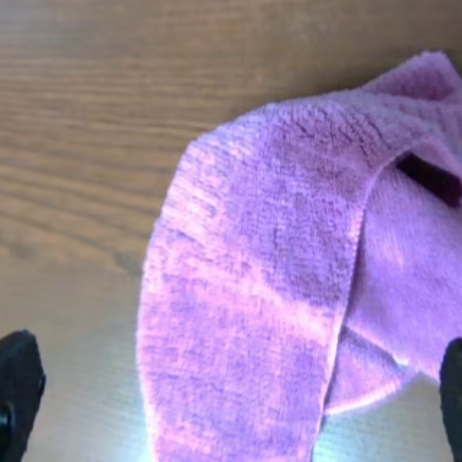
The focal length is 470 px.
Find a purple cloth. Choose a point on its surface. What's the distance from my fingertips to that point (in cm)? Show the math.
Where the fingertips would meet: at (235, 372), depth ≈ 9.5 cm
Purple cloth: at (325, 264), depth ≈ 18.8 cm
Ahead = object depth - fingertip depth = 18.8 - 9.5 = 9.3 cm
Right of the fingertips ≈ 3.6 cm
Down from the fingertips ≈ -0.9 cm
Total distance = √(ahead² + right² + down²) = √(9.3² + 3.6² + (-0.9)²) = 10.0 cm
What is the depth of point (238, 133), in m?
0.200
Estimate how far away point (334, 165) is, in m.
0.183
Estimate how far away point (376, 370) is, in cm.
20.7
